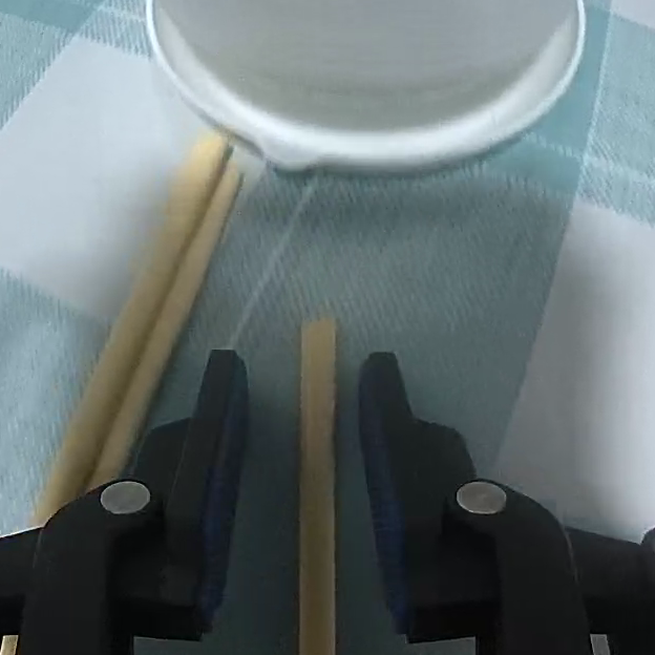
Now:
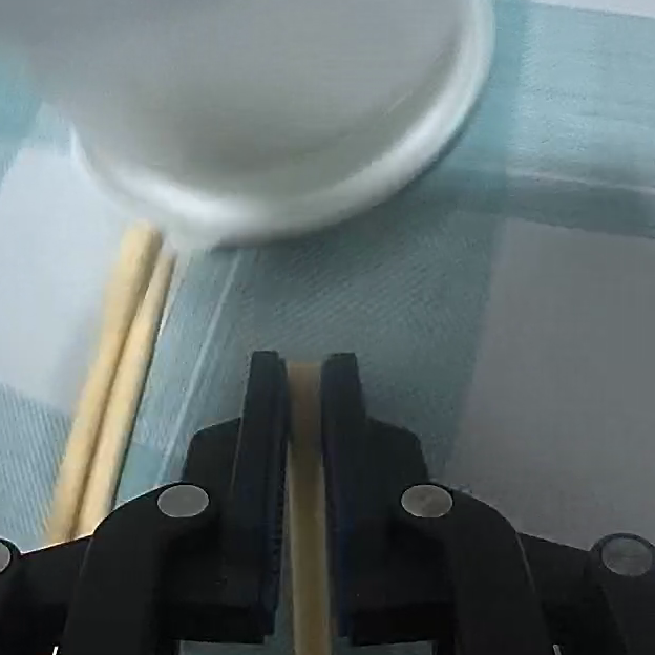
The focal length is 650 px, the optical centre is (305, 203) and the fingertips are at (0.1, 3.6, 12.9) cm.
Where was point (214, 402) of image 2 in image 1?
[271, 336]
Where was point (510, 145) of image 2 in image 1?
[584, 133]
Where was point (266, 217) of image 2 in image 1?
[349, 148]
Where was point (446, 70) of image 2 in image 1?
[539, 51]
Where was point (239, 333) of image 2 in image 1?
[305, 264]
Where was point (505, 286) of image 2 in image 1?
[569, 262]
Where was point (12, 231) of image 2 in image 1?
[48, 119]
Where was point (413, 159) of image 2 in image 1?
[500, 124]
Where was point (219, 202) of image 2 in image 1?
[303, 122]
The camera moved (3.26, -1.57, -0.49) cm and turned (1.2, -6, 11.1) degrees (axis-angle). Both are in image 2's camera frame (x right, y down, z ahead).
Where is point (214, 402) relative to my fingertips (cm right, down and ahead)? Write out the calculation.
Same point in image 1: (271, 336)
Lens distortion: small
Corrected for the turn = (271, 336) rotated by (-1.2, 6, -11.1) degrees = (366, 348)
Shift in x = 366 - 214 = 152 px
Pixels from centre = 366 - 305 = 61 px
Depth = (focal length · move right - pixels from centre · move ahead) / shift = (650 · 3.26 - 61 · (-0.49)) / 152 = (2119 - (-29.89)) / 152 = 2148.89 / 152 = 14.1 cm
Right of the camera ≈ -2.1 cm
Down from the camera ≈ 4.5 cm
From the fingertips = (right, down, depth) - fingertips = (-2.1, 4.5, 14.1) - (0.1, 3.6, 12.9) = (-2.2, 0.9, 1.2) cm
If I closed now, would that point be between the fingertips? maybe
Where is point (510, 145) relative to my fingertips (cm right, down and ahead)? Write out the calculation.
Same point in image 1: (584, 133)
Lens distortion: too large to triangulate
Depth ≈ 15.2 cm
Right of the camera ≈ 5.0 cm
Down from the camera ≈ -1.4 cm
From the fingertips = (right, down, depth) - fingertips = (5.0, -1.4, 15.2) - (0.1, 3.6, 12.9) = (4.9, -5.0, 2.3) cm
If I closed now, would that point be between the fingertips? no
